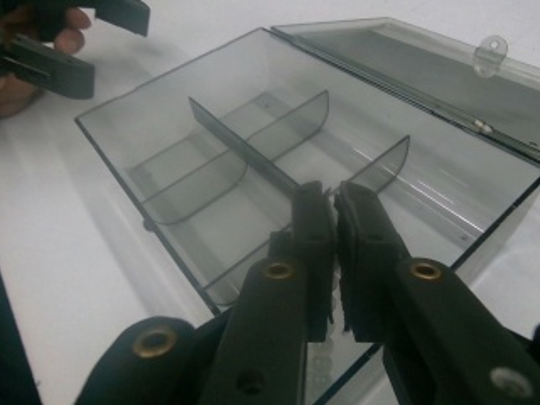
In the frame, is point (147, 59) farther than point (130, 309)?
Yes

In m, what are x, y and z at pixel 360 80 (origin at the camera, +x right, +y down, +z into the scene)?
(0.046, -0.062, 0.181)

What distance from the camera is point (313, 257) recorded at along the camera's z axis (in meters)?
0.079

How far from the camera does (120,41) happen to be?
0.346m

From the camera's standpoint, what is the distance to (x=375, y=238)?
3.02 inches

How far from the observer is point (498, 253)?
0.152 meters

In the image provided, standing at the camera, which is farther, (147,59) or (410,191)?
(147,59)

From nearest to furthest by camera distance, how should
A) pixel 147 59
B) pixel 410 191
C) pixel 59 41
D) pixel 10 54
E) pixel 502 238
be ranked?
1. pixel 502 238
2. pixel 410 191
3. pixel 10 54
4. pixel 59 41
5. pixel 147 59

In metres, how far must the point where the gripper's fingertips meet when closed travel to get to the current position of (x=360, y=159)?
0.102

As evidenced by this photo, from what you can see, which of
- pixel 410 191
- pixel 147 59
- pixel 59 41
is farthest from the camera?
pixel 147 59

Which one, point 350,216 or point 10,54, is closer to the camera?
point 350,216

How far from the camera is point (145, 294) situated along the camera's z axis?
174 mm

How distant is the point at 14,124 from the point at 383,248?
307 mm

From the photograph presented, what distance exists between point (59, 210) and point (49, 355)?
8.7cm

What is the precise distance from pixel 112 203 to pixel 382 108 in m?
0.172

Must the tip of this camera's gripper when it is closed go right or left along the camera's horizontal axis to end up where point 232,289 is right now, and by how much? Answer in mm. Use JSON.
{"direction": "left", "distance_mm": 35}

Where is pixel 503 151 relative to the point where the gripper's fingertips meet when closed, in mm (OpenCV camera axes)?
(73, -27, 25)

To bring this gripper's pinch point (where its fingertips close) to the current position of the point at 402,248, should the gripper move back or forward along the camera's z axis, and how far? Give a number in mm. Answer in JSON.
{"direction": "back", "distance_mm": 35}

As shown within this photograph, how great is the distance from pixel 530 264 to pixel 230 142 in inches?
6.26

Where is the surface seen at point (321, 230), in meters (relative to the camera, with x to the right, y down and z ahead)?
(0.012, 0.006, 0.084)

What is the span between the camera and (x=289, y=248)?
0.271 feet

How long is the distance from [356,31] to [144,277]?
24.7 cm

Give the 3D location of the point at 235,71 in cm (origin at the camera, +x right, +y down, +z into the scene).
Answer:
(-2.2, -8.4, 23.9)

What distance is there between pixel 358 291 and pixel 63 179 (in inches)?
8.62

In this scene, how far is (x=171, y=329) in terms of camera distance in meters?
0.062

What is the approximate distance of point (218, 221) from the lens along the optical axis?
192 millimetres

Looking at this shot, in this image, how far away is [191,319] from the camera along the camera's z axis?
0.531 feet
